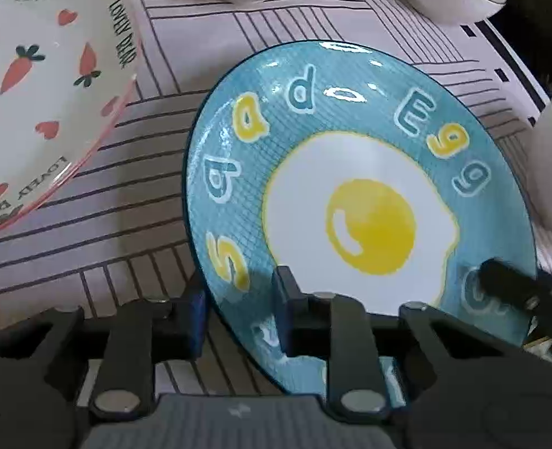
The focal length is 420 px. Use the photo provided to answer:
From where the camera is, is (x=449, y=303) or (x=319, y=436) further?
(x=449, y=303)

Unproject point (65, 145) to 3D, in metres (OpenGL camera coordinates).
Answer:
(-0.086, 0.031, -0.155)

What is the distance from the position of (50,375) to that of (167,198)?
11.9 centimetres

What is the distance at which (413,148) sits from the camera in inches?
9.45

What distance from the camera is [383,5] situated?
1.024ft

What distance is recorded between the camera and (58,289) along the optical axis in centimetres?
14.7

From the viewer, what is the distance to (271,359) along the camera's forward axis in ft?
0.458

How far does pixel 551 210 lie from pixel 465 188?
85 millimetres

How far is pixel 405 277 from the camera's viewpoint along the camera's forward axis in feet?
0.672

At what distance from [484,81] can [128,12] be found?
0.951 feet

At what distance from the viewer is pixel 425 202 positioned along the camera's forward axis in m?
0.230

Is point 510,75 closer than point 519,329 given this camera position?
No

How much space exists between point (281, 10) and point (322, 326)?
232 mm

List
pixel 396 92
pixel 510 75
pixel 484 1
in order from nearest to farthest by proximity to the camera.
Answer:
1. pixel 396 92
2. pixel 484 1
3. pixel 510 75

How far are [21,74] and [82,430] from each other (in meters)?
0.182

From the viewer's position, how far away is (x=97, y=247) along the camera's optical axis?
160mm

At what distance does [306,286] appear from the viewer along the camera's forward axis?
0.600ft

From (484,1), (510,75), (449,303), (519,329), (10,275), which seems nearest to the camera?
(10,275)

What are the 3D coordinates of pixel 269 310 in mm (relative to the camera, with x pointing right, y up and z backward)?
(-2, -33, -161)

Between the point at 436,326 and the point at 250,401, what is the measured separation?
0.049m

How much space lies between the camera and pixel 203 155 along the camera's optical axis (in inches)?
6.47

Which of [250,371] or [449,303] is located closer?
[250,371]

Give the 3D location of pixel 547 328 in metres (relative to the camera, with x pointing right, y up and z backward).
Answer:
(0.119, -0.048, -0.152)
